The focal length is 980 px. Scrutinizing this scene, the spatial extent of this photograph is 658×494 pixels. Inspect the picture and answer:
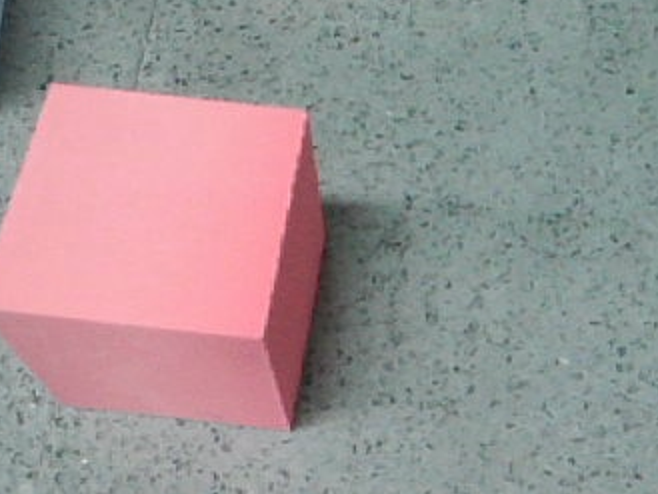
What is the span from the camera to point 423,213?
289mm

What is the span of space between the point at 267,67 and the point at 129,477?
0.449ft

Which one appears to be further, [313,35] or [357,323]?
[313,35]

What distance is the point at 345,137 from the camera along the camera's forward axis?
305 millimetres

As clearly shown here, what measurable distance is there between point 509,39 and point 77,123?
0.148 meters

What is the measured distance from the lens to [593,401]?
256 millimetres

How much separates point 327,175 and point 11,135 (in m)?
0.098

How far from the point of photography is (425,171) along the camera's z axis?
297 millimetres

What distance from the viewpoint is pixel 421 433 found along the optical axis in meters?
0.255

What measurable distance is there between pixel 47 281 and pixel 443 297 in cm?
10.9

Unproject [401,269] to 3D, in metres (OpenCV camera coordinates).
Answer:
(0.021, 0.006, 0.280)

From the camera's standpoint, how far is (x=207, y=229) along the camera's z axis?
22.1cm

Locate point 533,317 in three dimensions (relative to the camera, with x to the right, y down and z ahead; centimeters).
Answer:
(5.7, 1.9, 27.0)

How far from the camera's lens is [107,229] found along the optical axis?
0.728 ft

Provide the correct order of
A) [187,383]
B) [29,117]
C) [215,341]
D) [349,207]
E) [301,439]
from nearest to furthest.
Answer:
[215,341]
[187,383]
[301,439]
[349,207]
[29,117]

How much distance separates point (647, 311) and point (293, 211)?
109mm

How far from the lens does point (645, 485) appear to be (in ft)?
0.799

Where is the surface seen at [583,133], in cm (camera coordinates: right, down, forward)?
(7.8, -3.5, 30.0)

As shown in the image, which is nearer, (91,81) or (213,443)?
(213,443)

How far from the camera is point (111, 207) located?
22.5 cm

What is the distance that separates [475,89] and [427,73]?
1.6cm

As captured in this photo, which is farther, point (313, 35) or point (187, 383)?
point (313, 35)

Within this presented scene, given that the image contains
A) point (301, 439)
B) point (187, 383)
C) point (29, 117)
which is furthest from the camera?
point (29, 117)
